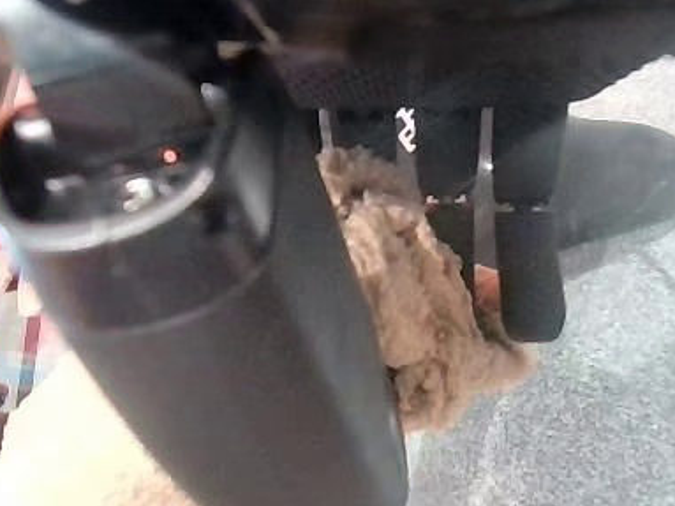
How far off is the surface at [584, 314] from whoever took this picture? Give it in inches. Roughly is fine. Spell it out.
nineteen inches
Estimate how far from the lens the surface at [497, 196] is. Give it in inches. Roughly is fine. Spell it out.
five inches
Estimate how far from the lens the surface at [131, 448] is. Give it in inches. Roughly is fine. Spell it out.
five inches
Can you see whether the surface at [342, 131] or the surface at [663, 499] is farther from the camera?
the surface at [663, 499]
